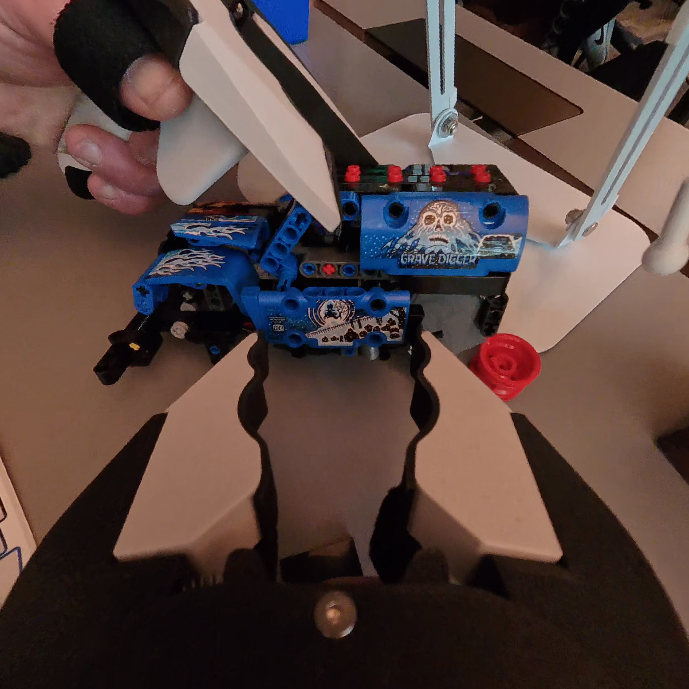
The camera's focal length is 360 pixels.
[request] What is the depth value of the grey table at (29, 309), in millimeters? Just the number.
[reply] 208
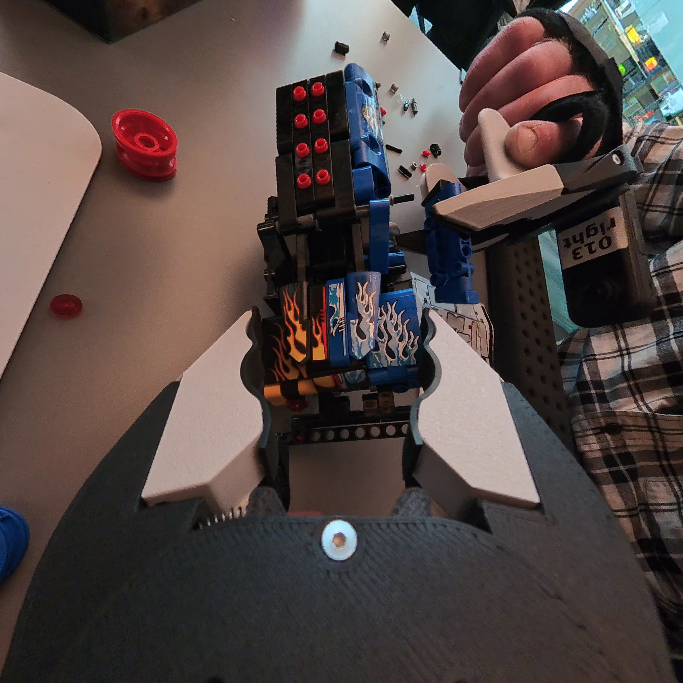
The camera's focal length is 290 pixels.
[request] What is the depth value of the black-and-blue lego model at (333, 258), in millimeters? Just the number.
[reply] 129
